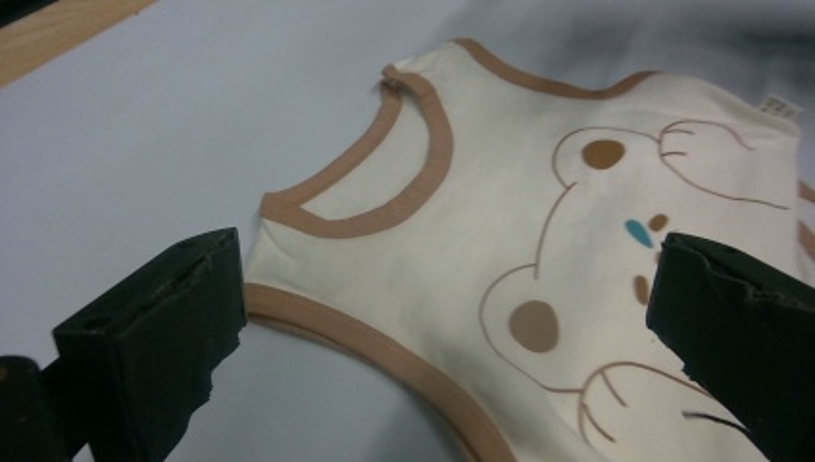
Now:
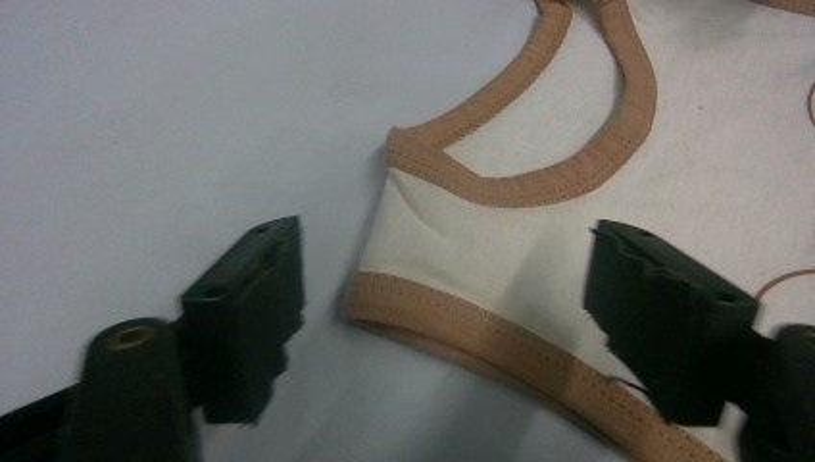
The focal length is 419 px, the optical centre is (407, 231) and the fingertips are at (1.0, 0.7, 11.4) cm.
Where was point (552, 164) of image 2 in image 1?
[374, 209]
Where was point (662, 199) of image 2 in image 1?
[444, 226]
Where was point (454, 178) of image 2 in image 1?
[304, 222]
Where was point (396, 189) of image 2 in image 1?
[265, 231]
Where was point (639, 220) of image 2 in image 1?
[425, 241]
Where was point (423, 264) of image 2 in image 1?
[277, 276]
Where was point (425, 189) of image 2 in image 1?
[283, 230]
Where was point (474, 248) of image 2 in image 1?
[311, 265]
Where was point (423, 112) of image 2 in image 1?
[293, 179]
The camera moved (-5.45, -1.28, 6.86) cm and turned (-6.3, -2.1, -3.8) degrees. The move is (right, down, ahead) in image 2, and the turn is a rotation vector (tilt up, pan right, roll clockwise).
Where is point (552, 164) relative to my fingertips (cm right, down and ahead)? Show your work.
Match in image 1: (374, 209)
Lens distortion: small
Without the rotation = (374, 209) rotated by (6.3, 2.1, 3.8) degrees = (392, 161)
Disparity in x = 392 - 552 = -160 px
Pixels from centre = 392 - 407 = -15 px
Depth = (focal length * move right - pixels from centre * move ahead) / disparity = (419 * (-5.45) - (-15) * 6.86) / (-160) = (-2283.55 - (-102.9)) / (-160) = -2180.65 / (-160) = 13.6 cm
Right of the camera = (x - centre x) * depth / focal length = (552 - 407) * 13.6 / 419 = 4.7 cm
Down from the camera = (y - centre y) * depth / focal length = (164 - 231) * 13.6 / 419 = -2.2 cm
From the fingertips = (right, down, depth) - fingertips = (4.7, -2.2, 13.6) - (1.0, 0.7, 11.4) = (3.7, -2.9, 2.2) cm
Is that point where the fingertips would close? no
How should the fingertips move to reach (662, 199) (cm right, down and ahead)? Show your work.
Match in image 1: (444, 226)
Lens distortion: small
Without the rotation = (444, 226) rotated by (6.3, 2.1, 3.8) degrees = (462, 183)
Disparity in x = 462 - 662 = -200 px
Pixels from centre = 462 - 407 = 55 px
Depth = (focal length * move right - pixels from centre * move ahead) / disparity = (419 * (-5.45) - 55 * 6.86) / (-200) = (-2283.55 - 377.3) / (-200) = -2660.85 / (-200) = 13.3 cm
Right of the camera = (x - centre x) * depth / focal length = (662 - 407) * 13.3 / 419 = 8.1 cm
Down from the camera = (y - centre y) * depth / focal length = (199 - 231) * 13.3 / 419 = -1.0 cm
From the fingertips = (right, down, depth) - fingertips = (8.1, -1.0, 13.3) - (1.0, 0.7, 11.4) = (7.1, -1.7, 1.9) cm
Is that point where the fingertips would close? no
